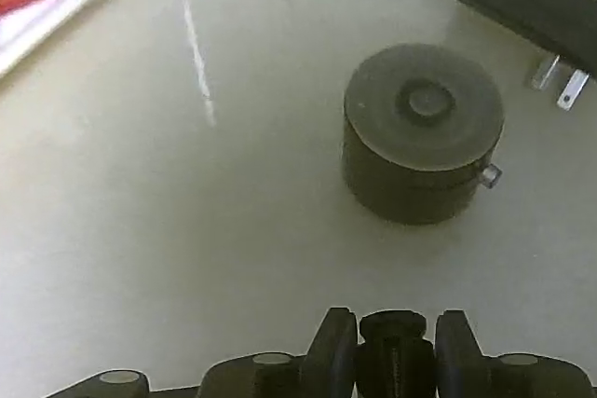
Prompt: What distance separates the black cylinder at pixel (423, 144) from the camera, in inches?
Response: 10 inches

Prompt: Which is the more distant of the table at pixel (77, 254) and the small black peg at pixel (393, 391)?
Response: the table

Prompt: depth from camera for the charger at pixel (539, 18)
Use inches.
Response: 11 inches

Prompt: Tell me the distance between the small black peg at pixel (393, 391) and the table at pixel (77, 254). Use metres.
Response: 0.16 metres

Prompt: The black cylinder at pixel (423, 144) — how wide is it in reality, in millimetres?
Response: 56 millimetres

